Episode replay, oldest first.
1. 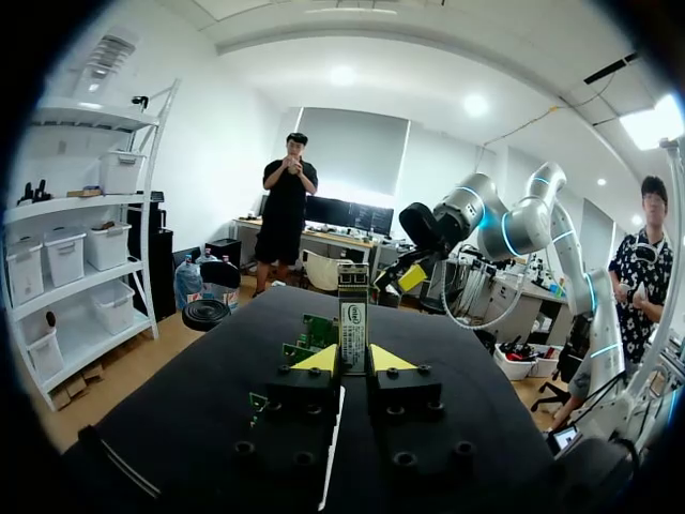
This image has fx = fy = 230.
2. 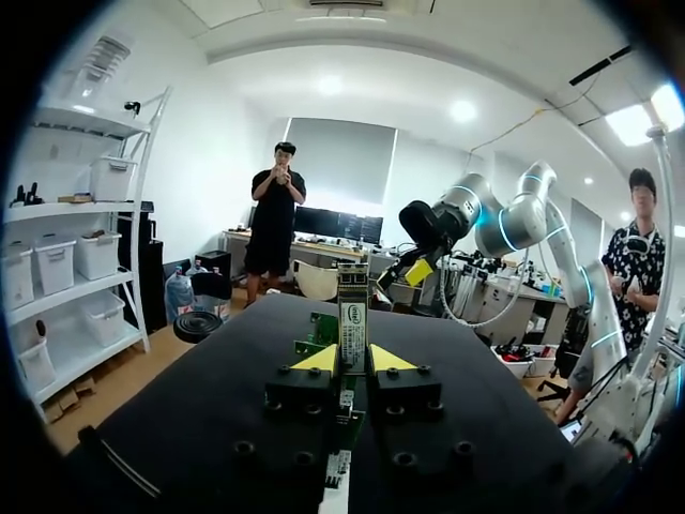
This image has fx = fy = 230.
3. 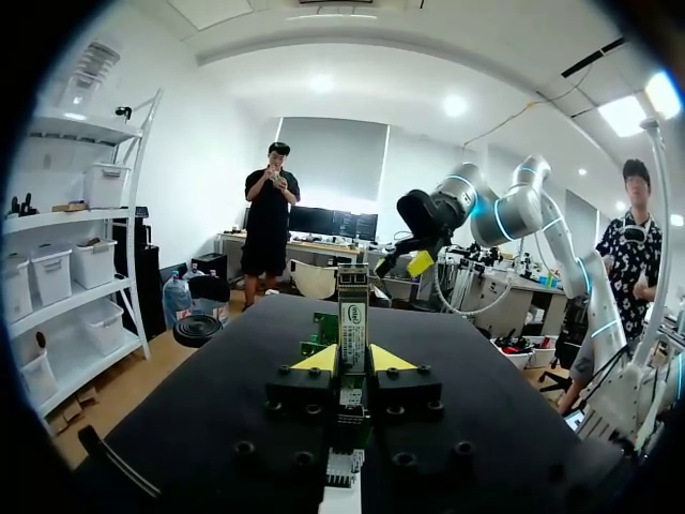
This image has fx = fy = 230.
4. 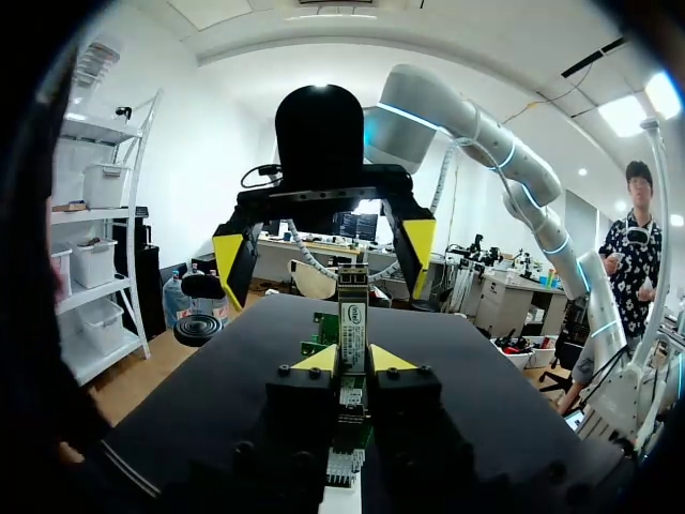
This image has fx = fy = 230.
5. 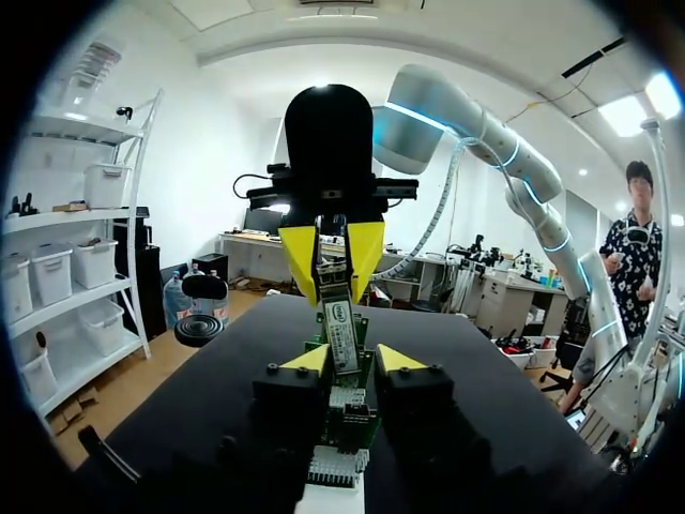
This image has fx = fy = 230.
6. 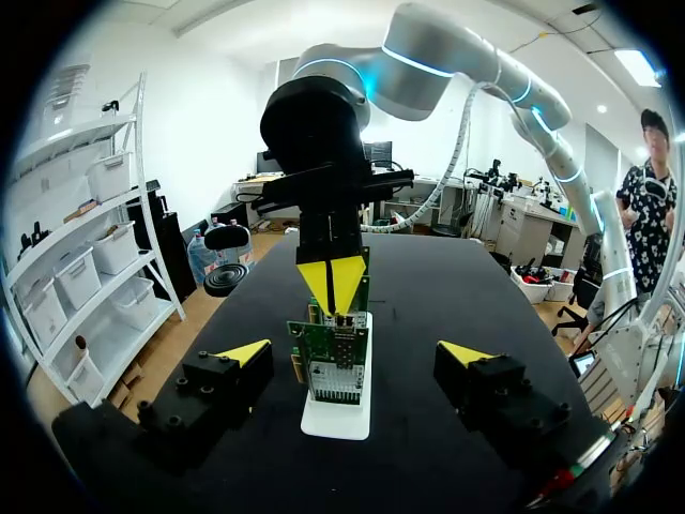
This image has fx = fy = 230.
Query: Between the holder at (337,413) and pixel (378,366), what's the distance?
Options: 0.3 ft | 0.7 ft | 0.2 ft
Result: 0.3 ft
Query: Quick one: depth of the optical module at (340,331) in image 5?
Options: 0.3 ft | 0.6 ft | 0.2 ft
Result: 0.3 ft
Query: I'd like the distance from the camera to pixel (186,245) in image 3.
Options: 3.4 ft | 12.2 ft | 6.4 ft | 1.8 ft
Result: 6.4 ft
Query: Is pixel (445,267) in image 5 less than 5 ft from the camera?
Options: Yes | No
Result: No
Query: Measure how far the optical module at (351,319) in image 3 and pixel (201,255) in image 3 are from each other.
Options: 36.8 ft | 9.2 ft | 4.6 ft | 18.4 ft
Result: 9.2 ft
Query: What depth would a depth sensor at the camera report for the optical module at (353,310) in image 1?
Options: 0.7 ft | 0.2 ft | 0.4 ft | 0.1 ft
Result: 0.4 ft
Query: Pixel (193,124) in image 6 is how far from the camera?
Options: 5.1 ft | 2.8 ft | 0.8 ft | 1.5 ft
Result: 5.1 ft
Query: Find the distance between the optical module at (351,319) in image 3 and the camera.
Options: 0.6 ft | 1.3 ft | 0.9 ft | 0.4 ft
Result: 0.4 ft
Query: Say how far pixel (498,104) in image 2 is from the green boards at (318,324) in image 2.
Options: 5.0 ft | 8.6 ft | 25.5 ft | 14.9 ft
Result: 8.6 ft
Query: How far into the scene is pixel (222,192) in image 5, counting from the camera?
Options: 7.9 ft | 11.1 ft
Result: 7.9 ft
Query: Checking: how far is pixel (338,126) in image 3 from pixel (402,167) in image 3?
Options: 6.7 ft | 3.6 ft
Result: 3.6 ft
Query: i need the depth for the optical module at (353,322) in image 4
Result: 0.3 ft
